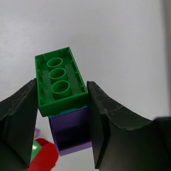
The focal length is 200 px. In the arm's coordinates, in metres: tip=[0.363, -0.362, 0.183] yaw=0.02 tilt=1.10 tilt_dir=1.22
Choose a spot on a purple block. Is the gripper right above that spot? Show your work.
Purple block: pixel (70, 133)
Going straight down, the gripper lands at: (61, 84)
Error right in the image ≈ -0.005 m, ignoring height (the point only appears right of the landing spot because of the viewpoint)
Error up in the image ≈ -0.032 m
Image right, in the arm's axes = (cos(yaw), sin(yaw)) = (cos(0.02), sin(0.02)) = (1.000, 0.020)
Image up, in the arm's axes = (-sin(yaw), cos(yaw)) = (-0.020, 1.000)
Move = error right * image right + error up * image up = -0.005 * (1.000, 0.020) + (-0.032) * (-0.020, 1.000) = (-0.004, -0.032) m
Target = tip + move = (0.363, -0.362) + (-0.004, -0.032) = (0.359, -0.394) m
Distance to move = sqrt((-0.004)^2 + (-0.032)^2) = 0.032 m
Lined up (within 0.02 m)? 0.032 >= 0.02, so no
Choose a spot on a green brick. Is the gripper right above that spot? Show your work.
Green brick: pixel (60, 83)
Going straight down, the gripper lands at: (61, 84)
Error right in the image ≈ -0.011 m
Error up in the image ≈ 0.001 m
Image right, in the arm's axes = (cos(yaw), sin(yaw)) = (cos(0.02), sin(0.02)) = (1.000, 0.020)
Image up, in the arm's axes = (-sin(yaw), cos(yaw)) = (-0.020, 1.000)
Move = error right * image right + error up * image up = -0.011 * (1.000, 0.020) + 0.001 * (-0.020, 1.000) = (-0.011, 0.001) m
Target = tip + move = (0.363, -0.362) + (-0.011, 0.001) = (0.352, -0.361) m
Distance to move = sqrt((-0.011)^2 + 0.001^2) = 0.011 m
Lined up (within 0.02 m)? 0.011 < 0.02, so yes
